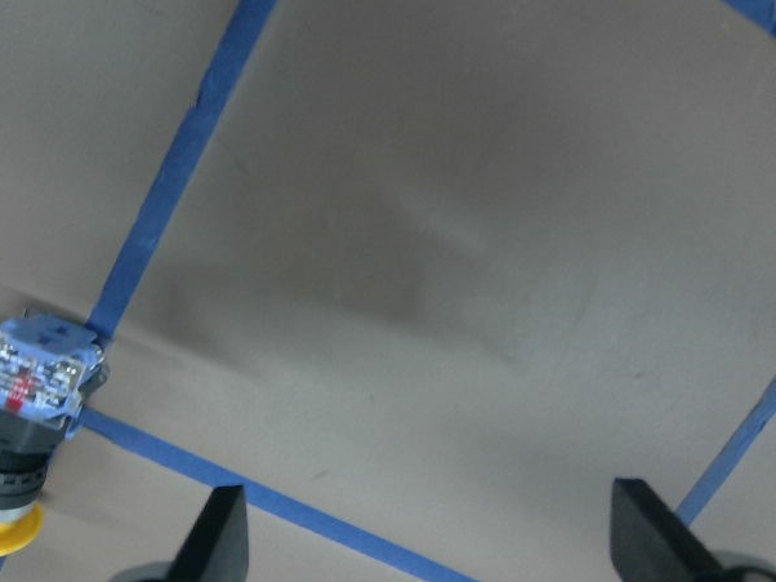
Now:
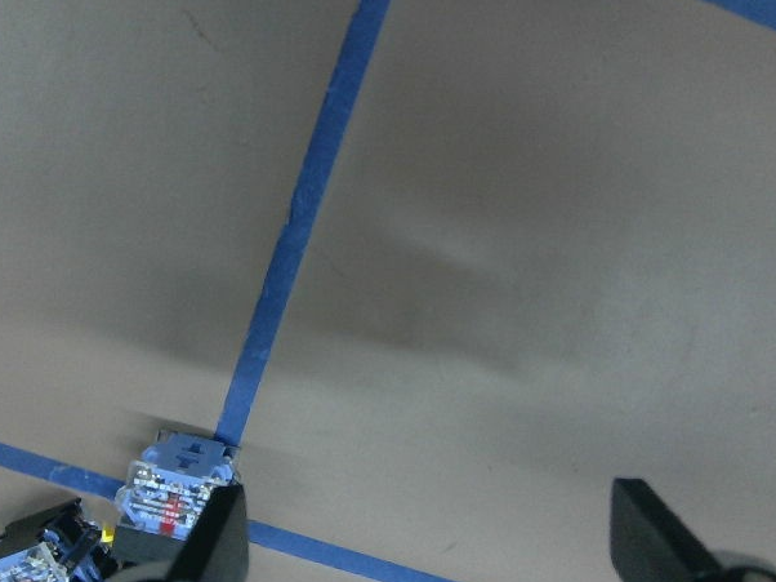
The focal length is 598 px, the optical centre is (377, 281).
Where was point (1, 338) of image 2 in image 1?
out of view
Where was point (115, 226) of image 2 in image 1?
[5, 76]
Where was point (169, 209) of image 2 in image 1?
[68, 68]
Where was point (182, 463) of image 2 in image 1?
[41, 340]
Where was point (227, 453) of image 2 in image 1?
[97, 342]
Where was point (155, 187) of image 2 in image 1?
[55, 41]
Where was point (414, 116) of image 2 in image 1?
[344, 14]
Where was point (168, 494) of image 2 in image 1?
[19, 368]
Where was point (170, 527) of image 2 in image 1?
[17, 403]
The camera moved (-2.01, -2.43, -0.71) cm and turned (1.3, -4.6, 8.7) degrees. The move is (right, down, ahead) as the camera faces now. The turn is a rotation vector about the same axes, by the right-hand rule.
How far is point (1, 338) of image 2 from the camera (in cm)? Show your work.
Match in image 1: out of view, so can't triangulate
Depth by eye ≈ 21.7 cm
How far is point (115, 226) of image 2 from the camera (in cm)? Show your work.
Match in image 1: (5, 76)
Lens distortion: small
With the camera's turn undone = (5, 76) rotated by (-1.3, 4.6, -8.7) degrees = (47, 152)
Shift in y = 152 - 226 = -74 px
Pixels from centre = 152 - 281 = -129 px
Depth = (focal length × move down - pixels from centre × move ahead) / shift = (598 × (-2.43) - (-129) × (-0.71)) / (-74) = (-1453.14 - 91.59) / (-74) = -1544.73 / (-74) = 20.9 cm
